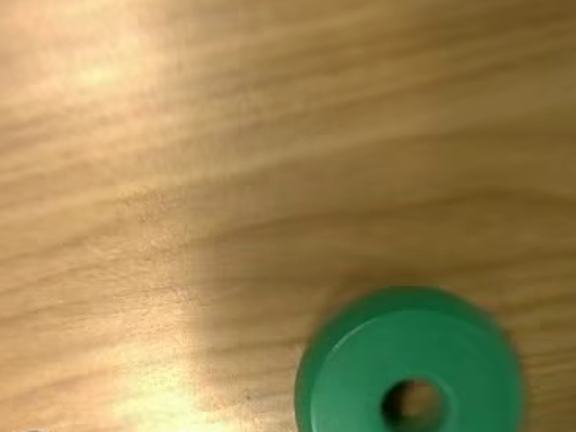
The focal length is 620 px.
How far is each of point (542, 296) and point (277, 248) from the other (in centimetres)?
7.2

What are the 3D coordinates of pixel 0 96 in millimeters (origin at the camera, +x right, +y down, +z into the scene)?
(-74, -30, 167)

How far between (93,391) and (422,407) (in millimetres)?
89

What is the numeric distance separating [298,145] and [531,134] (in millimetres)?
61

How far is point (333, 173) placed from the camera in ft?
0.530

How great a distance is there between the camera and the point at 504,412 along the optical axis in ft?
0.463

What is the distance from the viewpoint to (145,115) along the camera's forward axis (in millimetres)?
165

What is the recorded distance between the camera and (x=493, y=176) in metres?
0.158

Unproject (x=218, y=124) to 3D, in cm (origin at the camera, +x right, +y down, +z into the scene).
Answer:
(-1.7, -2.3, 16.3)

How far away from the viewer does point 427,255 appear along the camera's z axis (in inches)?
6.31

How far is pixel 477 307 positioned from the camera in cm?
16.0

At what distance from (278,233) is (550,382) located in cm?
8.4

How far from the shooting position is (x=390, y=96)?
160 mm

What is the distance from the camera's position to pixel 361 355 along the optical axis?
144mm

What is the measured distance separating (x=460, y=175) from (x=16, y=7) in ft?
0.400

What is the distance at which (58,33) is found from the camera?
166 millimetres

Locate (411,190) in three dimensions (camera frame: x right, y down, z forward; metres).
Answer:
(0.033, -0.006, 0.160)

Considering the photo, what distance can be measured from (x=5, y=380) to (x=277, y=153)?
9.6 cm
